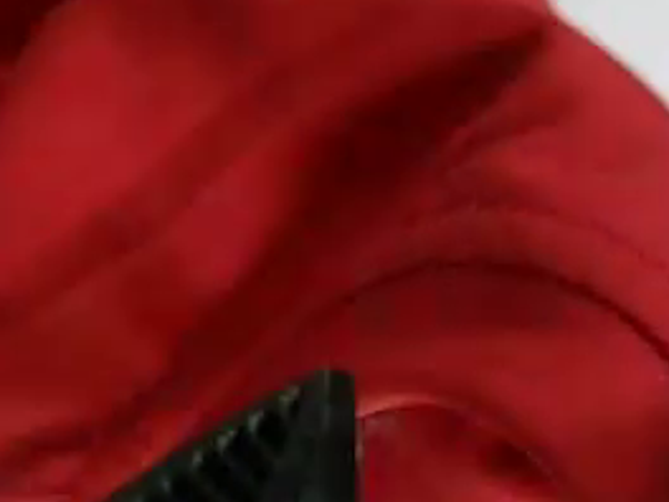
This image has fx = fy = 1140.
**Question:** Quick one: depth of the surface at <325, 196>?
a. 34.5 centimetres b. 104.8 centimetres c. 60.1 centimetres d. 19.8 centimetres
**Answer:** d.

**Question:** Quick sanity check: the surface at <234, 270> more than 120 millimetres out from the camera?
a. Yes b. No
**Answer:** a.

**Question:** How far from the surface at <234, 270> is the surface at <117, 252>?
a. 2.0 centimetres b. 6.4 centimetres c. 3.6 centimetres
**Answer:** a.

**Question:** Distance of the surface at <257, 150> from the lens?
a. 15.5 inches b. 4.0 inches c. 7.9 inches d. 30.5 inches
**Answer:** c.

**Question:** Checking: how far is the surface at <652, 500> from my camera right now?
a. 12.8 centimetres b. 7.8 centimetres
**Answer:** a.

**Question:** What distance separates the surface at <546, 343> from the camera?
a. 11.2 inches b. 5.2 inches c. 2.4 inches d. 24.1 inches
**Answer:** b.

